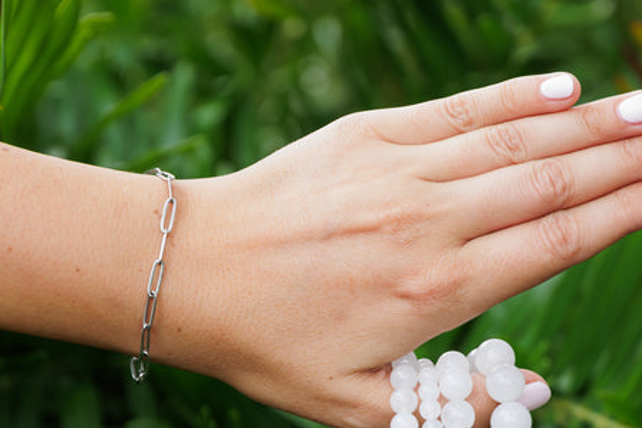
The span of the silver chain bracelet at pixel (154, 279) along its longest direction is six centimetres.
The camera sees the silver chain bracelet at pixel (154, 279) at a depth of thirty-five centimetres.
